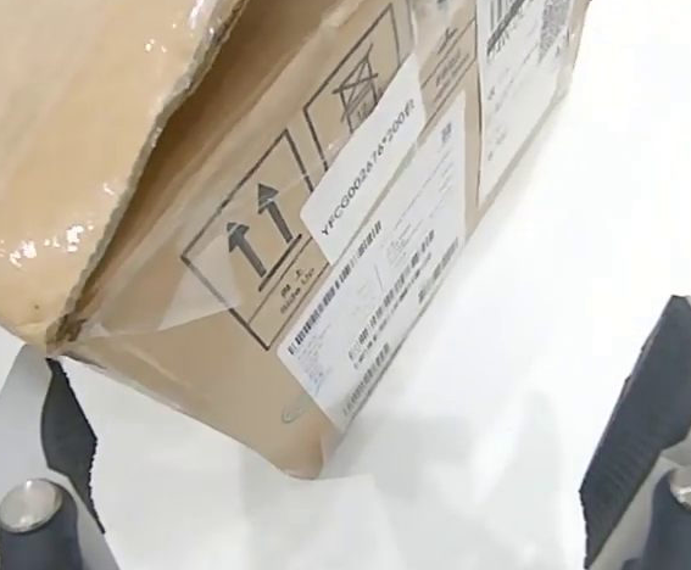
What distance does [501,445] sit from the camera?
23.5 centimetres

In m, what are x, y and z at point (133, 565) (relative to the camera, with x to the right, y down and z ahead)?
(-0.087, 0.116, 0.243)

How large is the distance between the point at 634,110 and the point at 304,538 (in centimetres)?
25.4

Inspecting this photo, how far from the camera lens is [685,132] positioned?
0.908ft

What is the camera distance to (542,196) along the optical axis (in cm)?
27.8

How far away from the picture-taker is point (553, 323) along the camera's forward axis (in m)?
0.251

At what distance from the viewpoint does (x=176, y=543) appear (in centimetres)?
24.4

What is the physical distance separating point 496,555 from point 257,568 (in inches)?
3.64

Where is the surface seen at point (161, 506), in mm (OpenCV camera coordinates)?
(-78, 96, 252)

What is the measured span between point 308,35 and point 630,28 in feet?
0.871

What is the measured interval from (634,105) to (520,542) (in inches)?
8.52

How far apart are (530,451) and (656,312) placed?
8.2cm

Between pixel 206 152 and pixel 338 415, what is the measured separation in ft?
0.464

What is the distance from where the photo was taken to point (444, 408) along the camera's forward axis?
24.5cm

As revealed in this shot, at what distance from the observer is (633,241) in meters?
0.259

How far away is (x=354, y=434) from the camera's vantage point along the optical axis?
0.814 ft

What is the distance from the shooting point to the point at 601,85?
0.299 meters

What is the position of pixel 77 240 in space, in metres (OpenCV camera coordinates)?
(-0.044, -0.006, 0.098)
